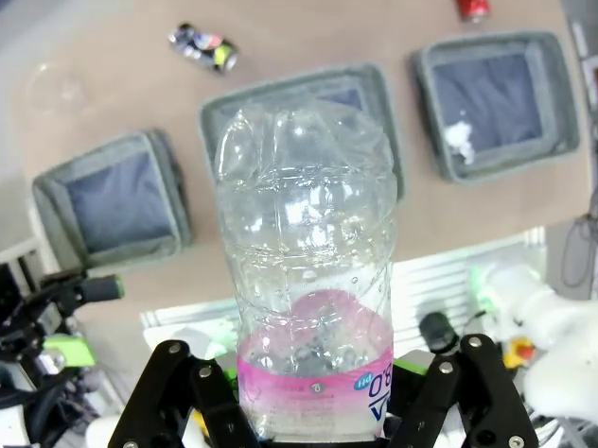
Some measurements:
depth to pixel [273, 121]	9.9 centimeters
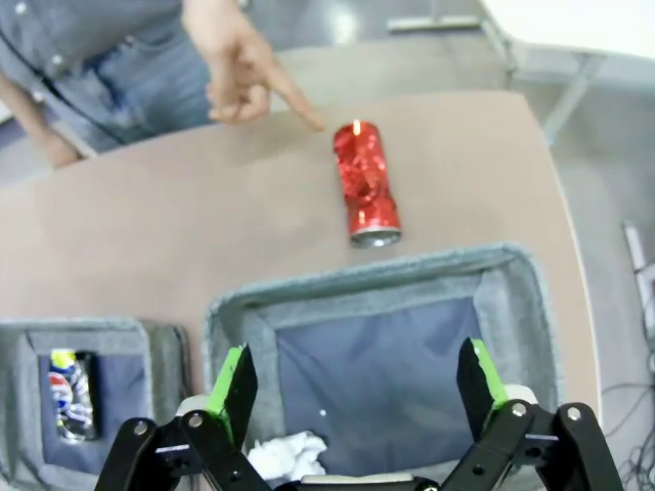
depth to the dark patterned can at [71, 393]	32.6 centimeters
